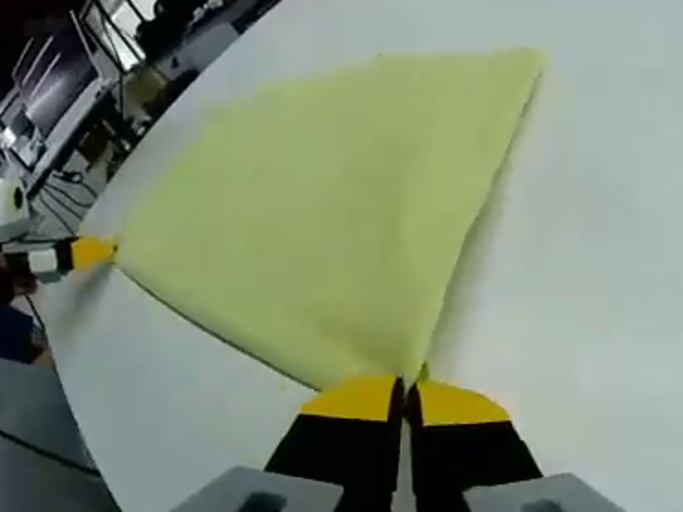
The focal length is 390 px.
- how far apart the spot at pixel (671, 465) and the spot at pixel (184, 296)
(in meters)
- About 0.253m.
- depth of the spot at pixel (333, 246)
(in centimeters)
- About 18.0cm.
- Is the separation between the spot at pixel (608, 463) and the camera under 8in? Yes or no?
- Yes.
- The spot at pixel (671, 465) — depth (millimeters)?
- About 67mm.
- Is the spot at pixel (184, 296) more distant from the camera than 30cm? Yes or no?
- No.
